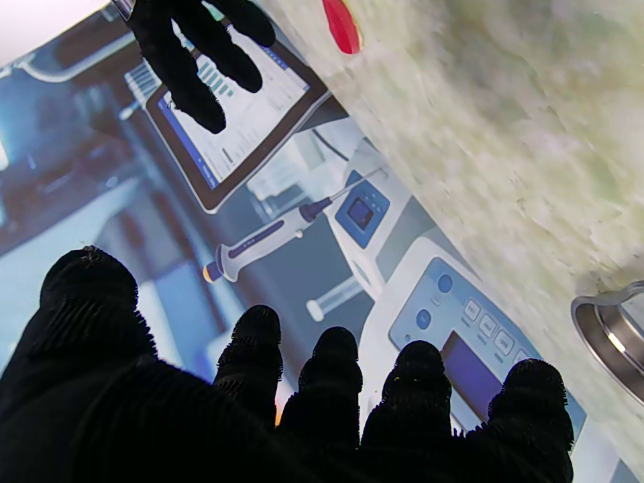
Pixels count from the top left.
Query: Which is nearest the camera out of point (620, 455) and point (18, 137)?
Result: point (620, 455)
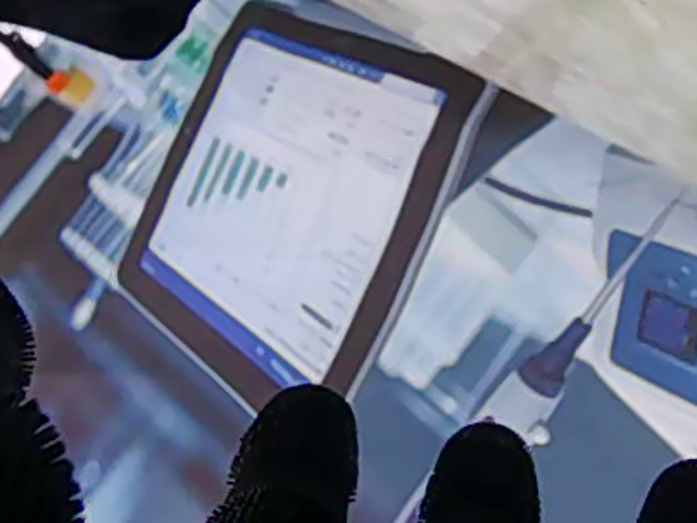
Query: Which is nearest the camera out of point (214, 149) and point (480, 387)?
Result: point (480, 387)
